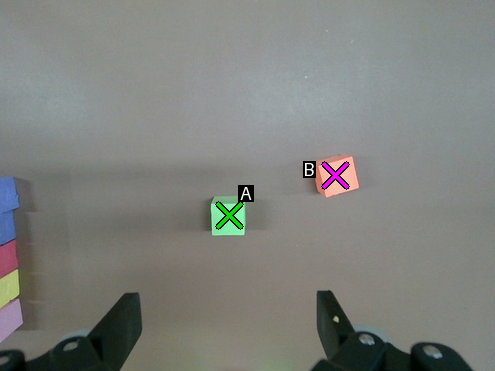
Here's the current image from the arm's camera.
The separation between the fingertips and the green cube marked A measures 373 mm.
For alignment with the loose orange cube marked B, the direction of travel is right.
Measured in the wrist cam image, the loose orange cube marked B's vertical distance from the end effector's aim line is 37 mm up.
